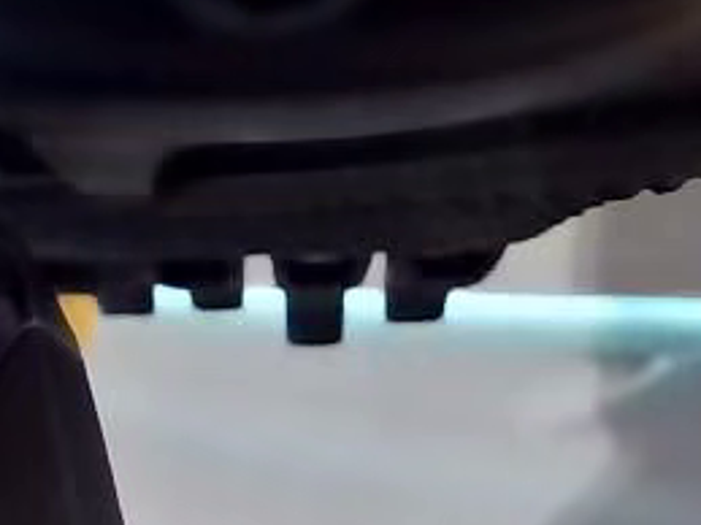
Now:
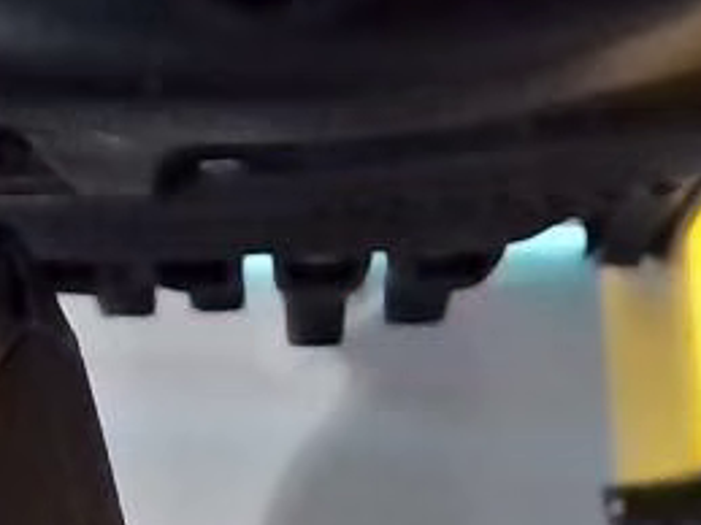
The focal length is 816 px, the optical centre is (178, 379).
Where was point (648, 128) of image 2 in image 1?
on the gripper
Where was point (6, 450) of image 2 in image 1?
on the gripper
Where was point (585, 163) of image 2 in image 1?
on the gripper
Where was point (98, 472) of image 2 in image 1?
on the gripper
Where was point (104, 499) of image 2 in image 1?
on the gripper
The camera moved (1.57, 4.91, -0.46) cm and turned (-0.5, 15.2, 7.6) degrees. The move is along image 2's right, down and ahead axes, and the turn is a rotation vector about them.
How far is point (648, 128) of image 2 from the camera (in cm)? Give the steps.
Same point in image 1: it moves with the camera, so can't triangulate
Estimated depth: about 6.7 cm
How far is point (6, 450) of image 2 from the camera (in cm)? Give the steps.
Same point in image 1: it moves with the camera, so can't triangulate
Estimated depth: about 6.6 cm
